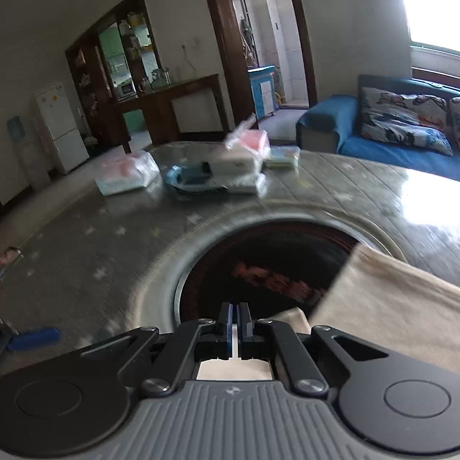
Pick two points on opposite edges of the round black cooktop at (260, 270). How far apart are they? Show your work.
Actual size: about 18.0 cm
Edges: (187, 275), (342, 265)
Size in the image = sqrt((342 - 187)^2 + (275 - 265)^2) = 155 px
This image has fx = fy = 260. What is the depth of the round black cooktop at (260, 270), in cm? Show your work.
Distance = focal length * actual size / size in the image = 260 * 18.0 / 155 = 30.2 cm
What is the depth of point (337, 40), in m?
1.370
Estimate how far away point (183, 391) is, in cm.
5.3
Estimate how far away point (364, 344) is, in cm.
7.4
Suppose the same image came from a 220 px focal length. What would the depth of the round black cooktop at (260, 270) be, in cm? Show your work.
Distance = focal length * actual size / size in the image = 220 * 18.0 / 155 = 25.5 cm
